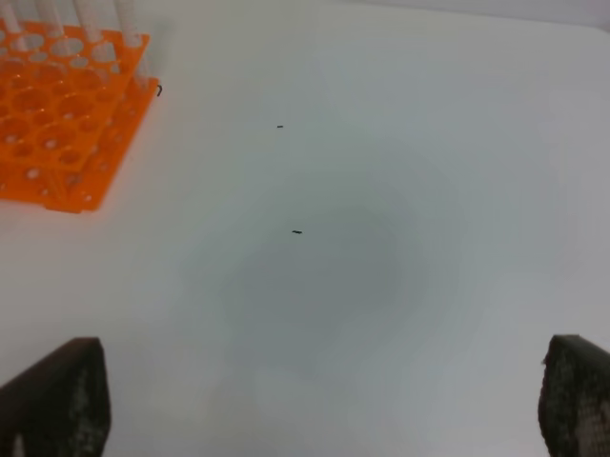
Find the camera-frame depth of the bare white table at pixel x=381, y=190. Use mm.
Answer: Approx. 491 millimetres
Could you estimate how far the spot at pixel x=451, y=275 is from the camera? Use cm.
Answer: Approx. 43.8 centimetres
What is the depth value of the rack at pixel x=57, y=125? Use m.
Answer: Approx. 0.461 metres
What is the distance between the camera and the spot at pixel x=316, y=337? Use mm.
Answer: Approx. 403 millimetres
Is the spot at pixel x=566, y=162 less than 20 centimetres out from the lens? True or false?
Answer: False
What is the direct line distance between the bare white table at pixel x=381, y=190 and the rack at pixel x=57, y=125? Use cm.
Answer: Approx. 26.6 centimetres
